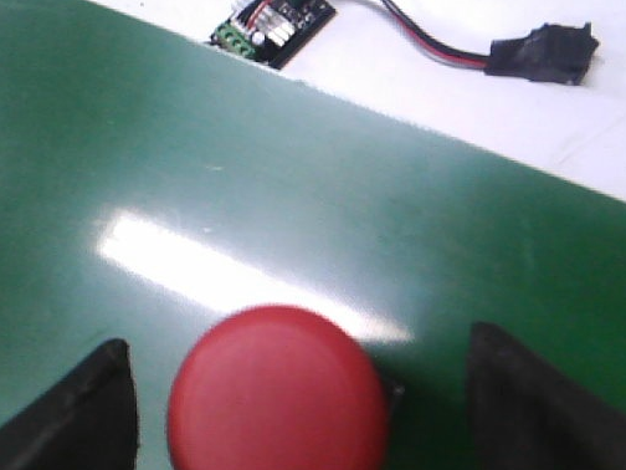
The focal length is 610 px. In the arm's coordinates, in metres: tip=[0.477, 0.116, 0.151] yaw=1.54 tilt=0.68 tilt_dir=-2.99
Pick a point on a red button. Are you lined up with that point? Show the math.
Red button: at (277, 405)
Spot straight below the gripper: (307, 380)
Error right in the picture ≈ -0.002 m
Error up in the picture ≈ -0.004 m
Picture right, in the arm's axes = (cos(yaw), sin(yaw)) = (cos(1.54), sin(1.54)) = (0.031, 1.000)
Picture up, in the arm's axes = (-sin(yaw), cos(yaw)) = (-1.000, 0.031)
Move = error right × picture right + error up × picture up = -0.002 × (0.031, 1.000) + (-0.004) × (-1.000, 0.031) = (0.004, -0.002) m
Target = tip + move = (0.477, 0.116) + (0.004, -0.002) = (0.481, 0.114) m
Length of the move = √(0.004² + (-0.002)²) = 0.004 m
Lined up (within 0.02 m)? 0.004 < 0.02, so yes
